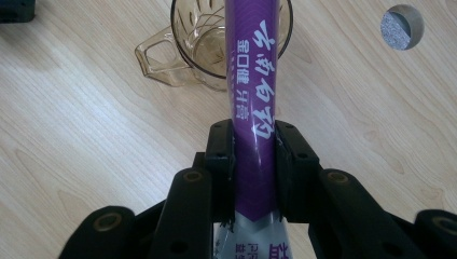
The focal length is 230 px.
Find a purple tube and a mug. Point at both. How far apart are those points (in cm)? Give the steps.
Purple tube: pixel (251, 14), depth ≈ 8.3 cm
Mug: pixel (194, 35), depth ≈ 22.3 cm
Offset in the image plane ≈ 6.4 cm
Depth offset = 22.3 - 8.3 = 14.0 cm
Straight-line distance = √(offset in the image plane² + depth offset²) = √(6.4² + 14.0²) = 15.4 cm
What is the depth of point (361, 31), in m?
0.254
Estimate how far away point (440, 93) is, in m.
0.262
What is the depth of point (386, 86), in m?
0.257
